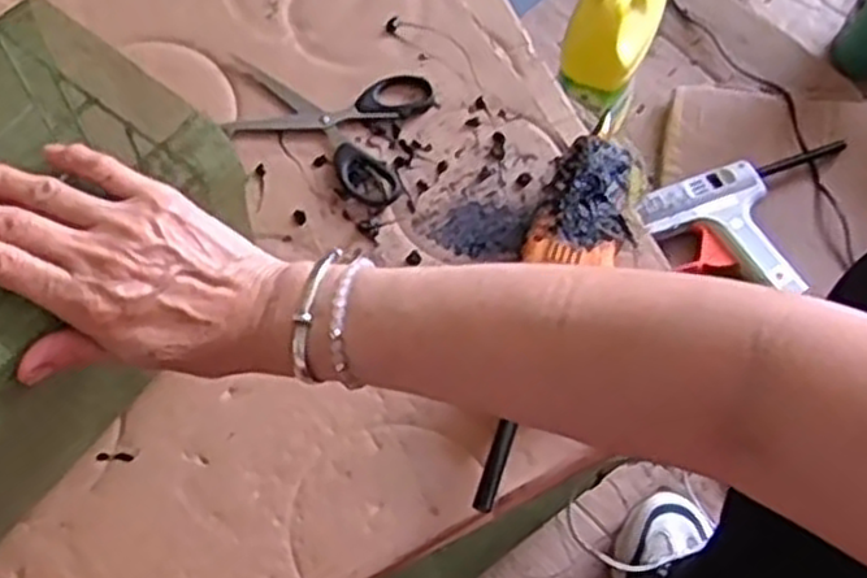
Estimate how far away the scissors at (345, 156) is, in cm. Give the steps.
Edges: (226, 128), (434, 98)
Actual span parallel to the image plane ≈ 13.7 cm
Apparent span = √((434 - 226)² + (128 - 98)²) = 210 px
Focal length ≈ 920 px
Depth = focal length × actual span / apparent span = 920 × 13.7 / 210 = 60.0 cm
